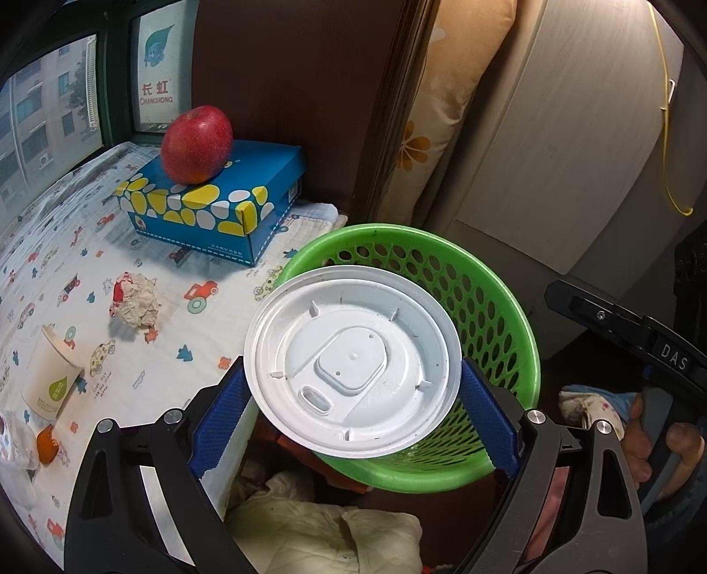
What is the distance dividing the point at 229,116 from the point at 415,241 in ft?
1.071

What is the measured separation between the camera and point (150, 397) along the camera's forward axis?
183mm

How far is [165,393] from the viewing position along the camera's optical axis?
0.624 feet

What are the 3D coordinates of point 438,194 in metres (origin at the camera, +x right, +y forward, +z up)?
(0.263, 0.808, 0.288)

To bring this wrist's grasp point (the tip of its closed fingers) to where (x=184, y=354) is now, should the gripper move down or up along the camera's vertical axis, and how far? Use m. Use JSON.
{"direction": "down", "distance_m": 0.031}

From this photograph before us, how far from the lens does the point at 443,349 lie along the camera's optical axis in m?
0.111

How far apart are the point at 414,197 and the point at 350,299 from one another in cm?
63.6

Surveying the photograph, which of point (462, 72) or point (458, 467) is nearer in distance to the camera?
point (458, 467)

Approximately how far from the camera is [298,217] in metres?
0.363

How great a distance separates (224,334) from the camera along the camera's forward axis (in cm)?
23.9

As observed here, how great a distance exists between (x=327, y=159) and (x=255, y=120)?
0.124 m

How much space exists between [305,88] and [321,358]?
32.5cm

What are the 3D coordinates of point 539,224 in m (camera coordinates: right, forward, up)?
(0.429, 0.522, 0.143)

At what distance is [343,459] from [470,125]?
747 millimetres

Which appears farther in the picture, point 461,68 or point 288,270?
point 461,68

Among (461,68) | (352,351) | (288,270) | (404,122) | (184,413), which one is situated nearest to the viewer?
(184,413)

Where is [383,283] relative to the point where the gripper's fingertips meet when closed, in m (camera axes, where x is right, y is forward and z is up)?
(0.014, 0.001, 0.036)

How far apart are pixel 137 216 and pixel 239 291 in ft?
0.653

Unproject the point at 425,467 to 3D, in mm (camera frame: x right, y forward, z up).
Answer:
(52, 168, -138)

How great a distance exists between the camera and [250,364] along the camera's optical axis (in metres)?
0.099

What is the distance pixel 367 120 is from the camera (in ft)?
0.955

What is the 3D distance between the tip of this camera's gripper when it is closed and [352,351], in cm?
2.2

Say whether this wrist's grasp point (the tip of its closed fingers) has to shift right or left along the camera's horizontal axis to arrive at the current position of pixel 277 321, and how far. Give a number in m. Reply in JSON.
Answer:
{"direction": "left", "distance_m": 0.034}

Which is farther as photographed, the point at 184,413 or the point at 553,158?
the point at 553,158

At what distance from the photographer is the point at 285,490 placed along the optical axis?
1.266 ft

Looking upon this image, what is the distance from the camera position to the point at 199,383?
0.669 feet

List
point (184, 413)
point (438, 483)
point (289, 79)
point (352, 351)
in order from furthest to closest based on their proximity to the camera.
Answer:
1. point (289, 79)
2. point (438, 483)
3. point (352, 351)
4. point (184, 413)
